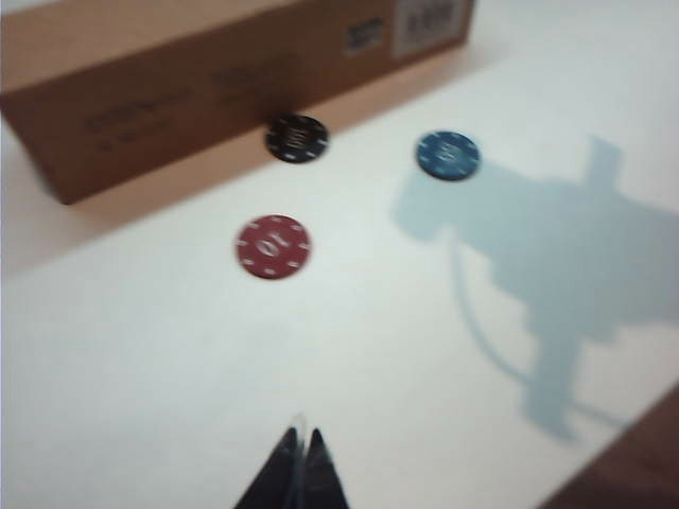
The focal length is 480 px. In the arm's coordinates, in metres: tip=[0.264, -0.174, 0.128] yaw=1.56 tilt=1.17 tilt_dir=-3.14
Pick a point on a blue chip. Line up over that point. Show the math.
Blue chip: pixel (449, 156)
Where the gripper would land: below the image
Offset right in the image ≈ 0.065 m
Offset up in the image ≈ 0.196 m
Image right, in the arm's axes = (cos(yaw), sin(yaw)) = (cos(1.56), sin(1.56)) = (0.011, 1.000)
Image up, in the arm's axes = (-sin(yaw), cos(yaw)) = (-1.000, 0.011)
Move = offset right × image right + offset up × image up = 0.065 × (0.011, 1.000) + 0.196 × (-1.000, 0.011) = (-0.195, 0.067) m
Goal = tip + move = (0.264, -0.174) + (-0.195, 0.067) = (0.069, -0.107) m
Length of the move = √((-0.195)² + 0.067²) = 0.206 m
Lined up to begin with (within 0.02 m)? 0.206 ≥ 0.02, so no
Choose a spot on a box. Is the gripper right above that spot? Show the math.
Box: pixel (119, 87)
Where the gripper would land: below the image
Offset right in the image ≈ -0.103 m
Offset up in the image ≈ 0.174 m
Image right, in the arm's axes = (cos(yaw), sin(yaw)) = (cos(1.56), sin(1.56)) = (0.011, 1.000)
Image up, in the arm's axes = (-sin(yaw), cos(yaw)) = (-1.000, 0.011)
Move = offset right × image right + offset up × image up = -0.103 × (0.011, 1.000) + 0.174 × (-1.000, 0.011) = (-0.175, -0.101) m
Goal = tip + move = (0.264, -0.174) + (-0.175, -0.101) = (0.089, -0.275) m
Length of the move = √((-0.175)² + (-0.101)²) = 0.202 m
Lined up (within 0.02 m)? 0.202 ≥ 0.02, so no
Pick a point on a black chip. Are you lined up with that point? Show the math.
Black chip: pixel (295, 137)
Where the gripper would land: below the image
Offset right in the image ≈ -0.027 m
Offset up in the image ≈ 0.206 m
Image right, in the arm's axes = (cos(yaw), sin(yaw)) = (cos(1.56), sin(1.56)) = (0.011, 1.000)
Image up, in the arm's axes = (-sin(yaw), cos(yaw)) = (-1.000, 0.011)
Move = offset right × image right + offset up × image up = -0.027 × (0.011, 1.000) + 0.206 × (-1.000, 0.011) = (-0.206, -0.025) m
Goal = tip + move = (0.264, -0.174) + (-0.206, -0.025) = (0.058, -0.199) m
Length of the move = √((-0.206)² + (-0.025)²) = 0.208 m
Lined up (within 0.02 m)? 0.208 ≥ 0.02, so no
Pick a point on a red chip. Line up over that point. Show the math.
Red chip: pixel (272, 244)
Where the gripper would land: below the image
Offset right in the image ≈ -0.033 m
Offset up in the image ≈ 0.128 m
Image right, in the arm's axes = (cos(yaw), sin(yaw)) = (cos(1.56), sin(1.56)) = (0.011, 1.000)
Image up, in the arm's axes = (-sin(yaw), cos(yaw)) = (-1.000, 0.011)
Move = offset right × image right + offset up × image up = -0.033 × (0.011, 1.000) + 0.128 × (-1.000, 0.011) = (-0.128, -0.032) m
Goal = tip + move = (0.264, -0.174) + (-0.128, -0.032) = (0.136, -0.206) m
Length of the move = √((-0.128)² + (-0.032)²) = 0.132 m
Lined up to begin with (within 0.02 m)? 0.132 ≥ 0.02, so no
